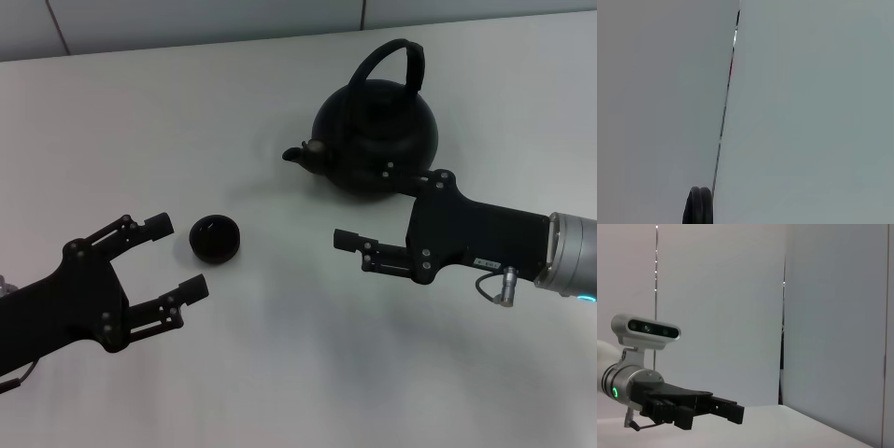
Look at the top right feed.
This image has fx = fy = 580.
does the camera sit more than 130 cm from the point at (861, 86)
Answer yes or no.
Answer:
no
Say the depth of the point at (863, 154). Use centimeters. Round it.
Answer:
roughly 83 cm
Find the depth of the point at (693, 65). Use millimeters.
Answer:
roughly 812 mm
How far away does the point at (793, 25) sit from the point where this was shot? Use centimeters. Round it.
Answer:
roughly 87 cm
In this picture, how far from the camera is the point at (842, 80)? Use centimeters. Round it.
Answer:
roughly 84 cm
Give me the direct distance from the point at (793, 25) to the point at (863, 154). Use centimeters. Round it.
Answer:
roughly 22 cm
